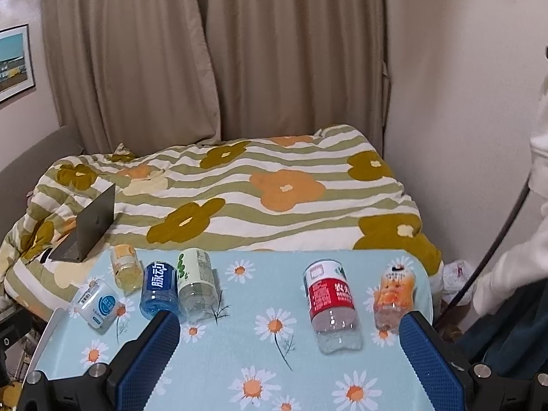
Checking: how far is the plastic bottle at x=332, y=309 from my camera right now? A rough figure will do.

13 inches

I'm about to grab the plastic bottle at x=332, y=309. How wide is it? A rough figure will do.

2 inches

